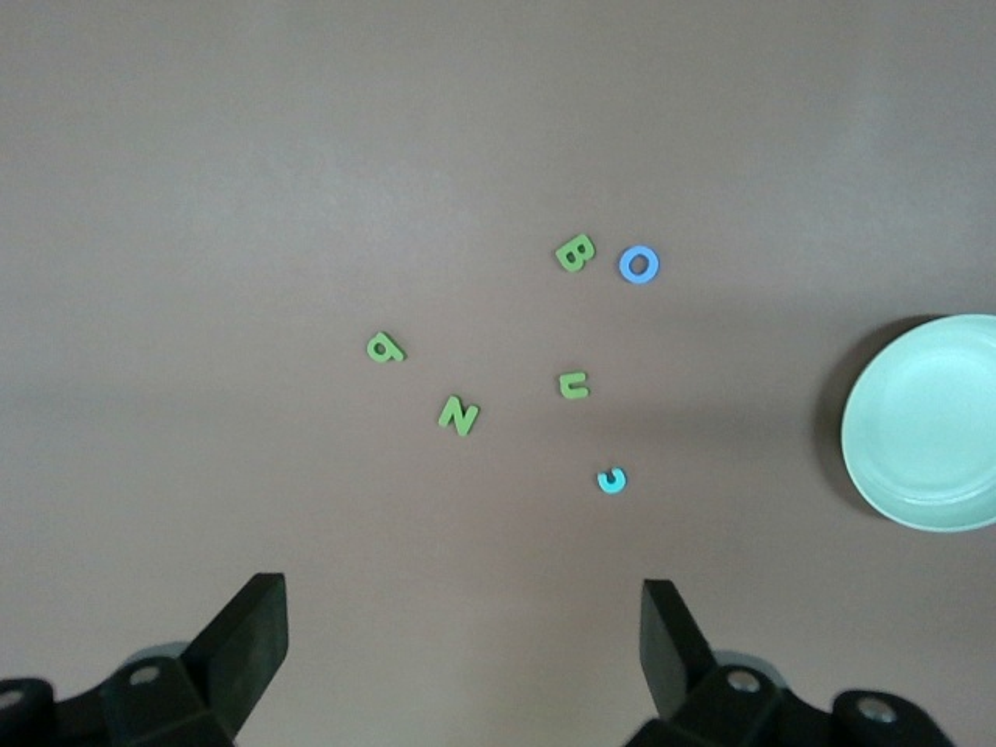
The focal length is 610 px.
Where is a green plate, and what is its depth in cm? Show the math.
Location: (918, 434)
Edge pixels: (918, 327), (918, 528)
Span in pixels = 528 - 327 = 201 px
Real span: about 18.0 cm
Depth = focal length * real span / span in pixels = 610 * 18.0 / 201 = 54.6 cm
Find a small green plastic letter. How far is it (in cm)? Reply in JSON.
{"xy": [461, 419], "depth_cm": 57.5}
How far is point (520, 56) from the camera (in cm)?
51.2
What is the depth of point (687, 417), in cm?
56.6
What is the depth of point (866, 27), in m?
0.49
